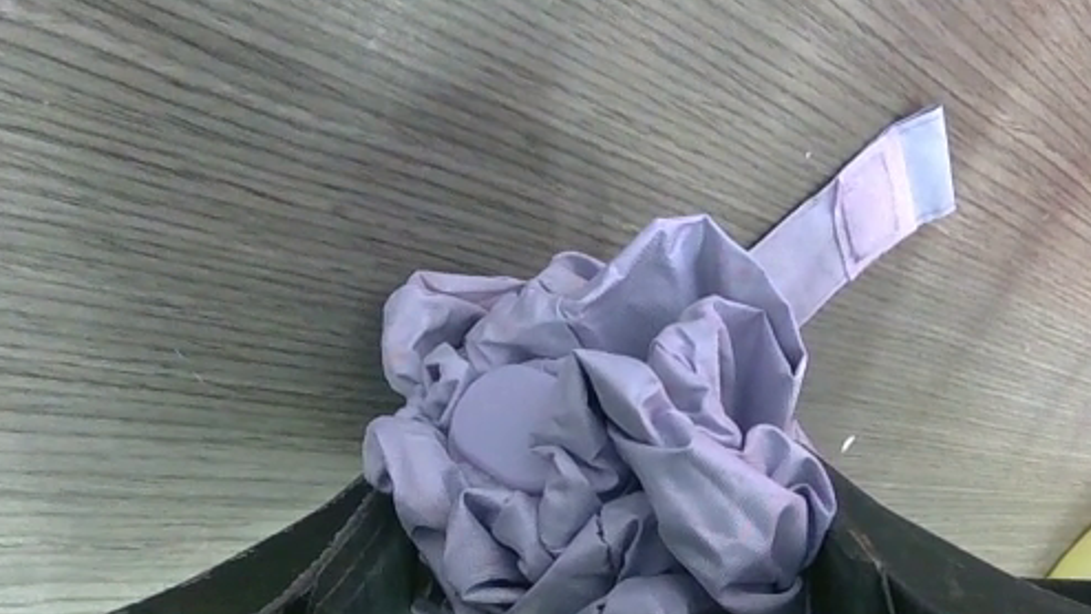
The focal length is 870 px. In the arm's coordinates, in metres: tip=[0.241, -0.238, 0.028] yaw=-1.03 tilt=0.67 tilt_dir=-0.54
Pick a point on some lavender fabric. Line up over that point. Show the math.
Lavender fabric: at (606, 480)
Spot straight below the gripper: (545, 401)
Gap right in the picture ≈ -0.018 m (as if seen from straight overhead; perspective puts the point's pixel right of the landing spot)
Gap up in the picture ≈ 0.024 m (as if seen from straight overhead; perspective puts the point's pixel below the landing spot)
Picture right, in the arm's axes = (cos(yaw), sin(yaw)) = (cos(-1.03), sin(-1.03)) = (0.515, -0.857)
Picture up, in the arm's axes = (-sin(yaw), cos(yaw)) = (0.857, 0.515)
Move = gap right · picture right + gap up · picture up = -0.018 · (0.515, -0.857) + 0.024 · (0.857, 0.515) = (0.011, 0.028) m
Target = tip + move = (0.241, -0.238) + (0.011, 0.028) = (0.252, -0.210) m
Length of the move = √(0.011² + 0.028²) = 0.030 m
Lined up before moving (within 0.02 m)? 0.030 ≥ 0.02, so no
